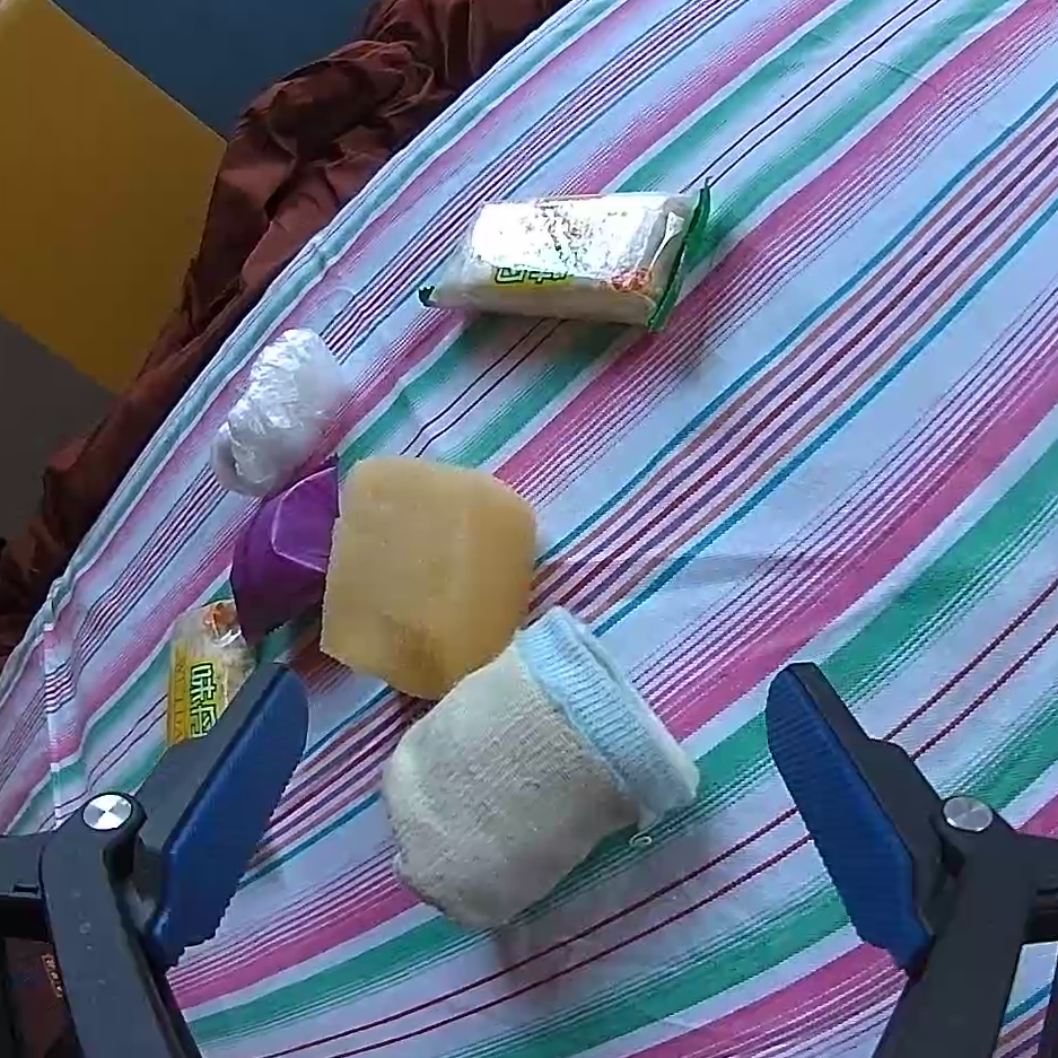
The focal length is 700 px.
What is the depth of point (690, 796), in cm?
14.7
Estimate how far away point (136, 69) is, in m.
0.636
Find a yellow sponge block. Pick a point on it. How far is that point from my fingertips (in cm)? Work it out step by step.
Where the fingertips would meet: at (540, 668), depth ≈ 12.9 cm
Yellow sponge block: at (434, 547), depth ≈ 19.1 cm
Forward = object depth − fingertip depth = 19.1 − 12.9 = 6.2 cm
Right of the fingertips ≈ -2.9 cm
Down from the fingertips ≈ -1.7 cm
Straight-line distance = √(forward² + right² + down²) = √(6.2² + (-2.9)² + (-1.7)²) = 7.1 cm
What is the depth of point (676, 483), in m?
0.198
